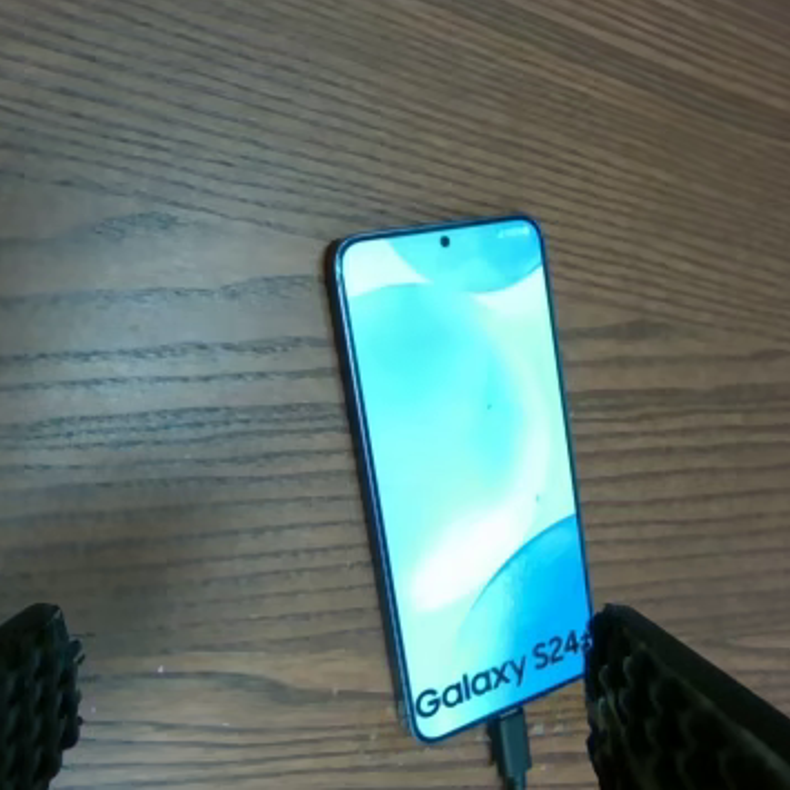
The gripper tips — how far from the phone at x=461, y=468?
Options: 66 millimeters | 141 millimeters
141 millimeters
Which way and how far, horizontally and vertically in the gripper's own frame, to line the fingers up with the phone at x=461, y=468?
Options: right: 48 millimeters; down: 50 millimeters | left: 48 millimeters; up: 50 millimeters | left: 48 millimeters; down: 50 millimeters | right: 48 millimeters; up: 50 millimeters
right: 48 millimeters; down: 50 millimeters
